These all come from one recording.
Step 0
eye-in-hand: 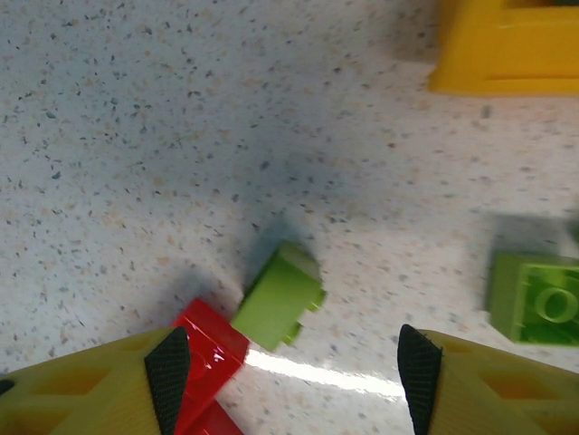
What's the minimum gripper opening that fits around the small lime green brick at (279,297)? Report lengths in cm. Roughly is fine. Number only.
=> 2
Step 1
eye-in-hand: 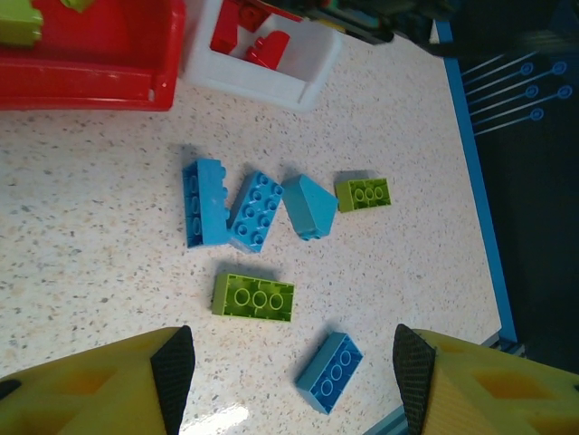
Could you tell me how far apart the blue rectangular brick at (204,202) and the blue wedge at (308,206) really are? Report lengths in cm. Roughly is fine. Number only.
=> 10
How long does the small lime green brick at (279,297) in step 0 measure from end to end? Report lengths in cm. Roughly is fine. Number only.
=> 4
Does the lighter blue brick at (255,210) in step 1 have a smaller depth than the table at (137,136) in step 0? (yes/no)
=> no
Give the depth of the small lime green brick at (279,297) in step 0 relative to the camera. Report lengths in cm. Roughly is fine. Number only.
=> 12
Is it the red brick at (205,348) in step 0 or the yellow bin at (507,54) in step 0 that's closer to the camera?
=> yellow bin
